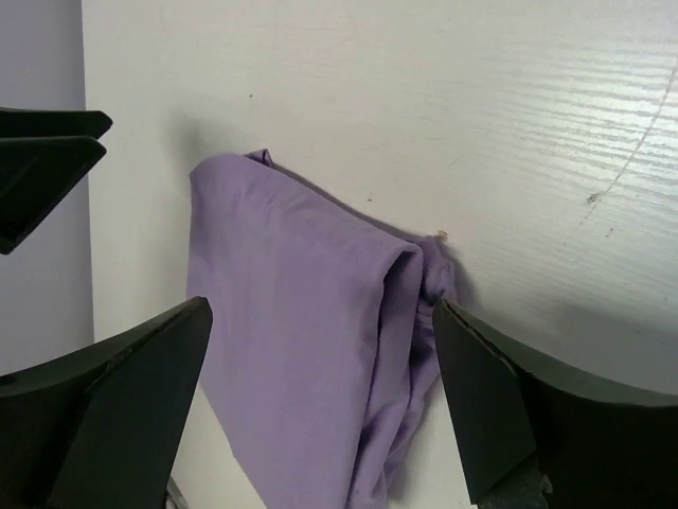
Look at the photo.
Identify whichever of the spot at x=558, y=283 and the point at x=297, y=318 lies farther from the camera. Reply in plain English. the point at x=297, y=318
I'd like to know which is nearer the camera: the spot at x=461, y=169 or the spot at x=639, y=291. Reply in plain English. The spot at x=639, y=291 sits closer.
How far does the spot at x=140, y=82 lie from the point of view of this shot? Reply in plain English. 19.8 inches.
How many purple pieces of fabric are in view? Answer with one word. One
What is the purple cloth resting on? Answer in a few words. a white wooden surface
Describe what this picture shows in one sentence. A folded purple cloth lies on a scuffed white wooden surface, with the black fingers of a gripper on either side of it.
